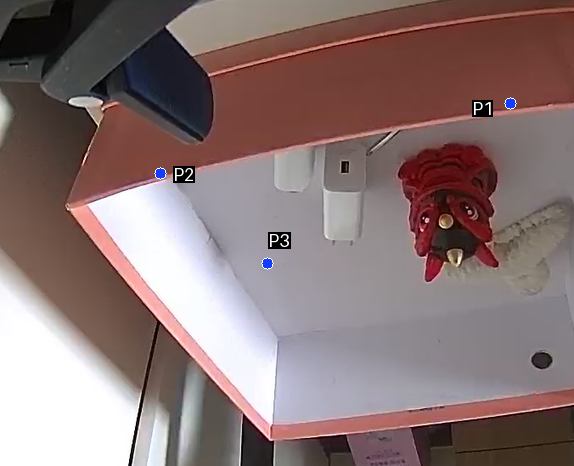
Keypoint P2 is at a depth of 32.2 centimeters.
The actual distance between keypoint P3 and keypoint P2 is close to 24.5 centimeters.
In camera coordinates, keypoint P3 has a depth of 55.4 centimeters.
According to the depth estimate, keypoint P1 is 26.9 centimeters from the camera.
